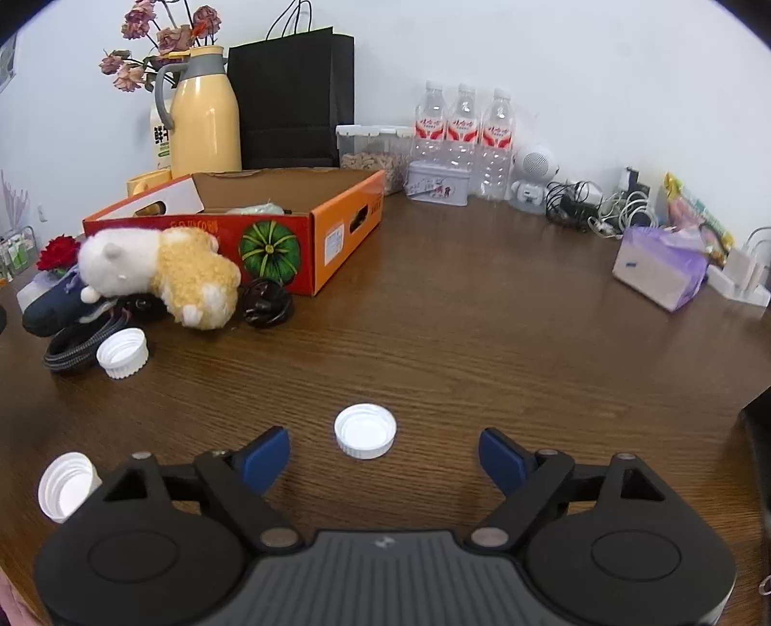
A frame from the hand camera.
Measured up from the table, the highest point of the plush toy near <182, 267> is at 8 centimeters.
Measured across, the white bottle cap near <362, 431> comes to 3 centimeters.
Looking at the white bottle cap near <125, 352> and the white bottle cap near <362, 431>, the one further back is the white bottle cap near <125, 352>.
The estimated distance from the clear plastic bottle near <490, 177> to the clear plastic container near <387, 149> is 20 centimeters.
